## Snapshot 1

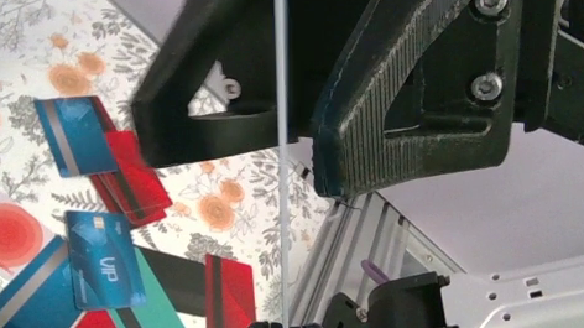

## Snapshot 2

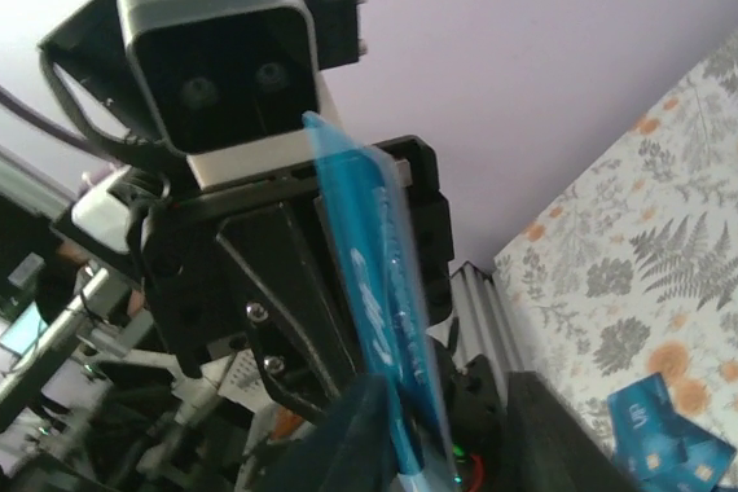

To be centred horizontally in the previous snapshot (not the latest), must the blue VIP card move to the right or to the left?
right

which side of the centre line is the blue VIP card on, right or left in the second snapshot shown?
right

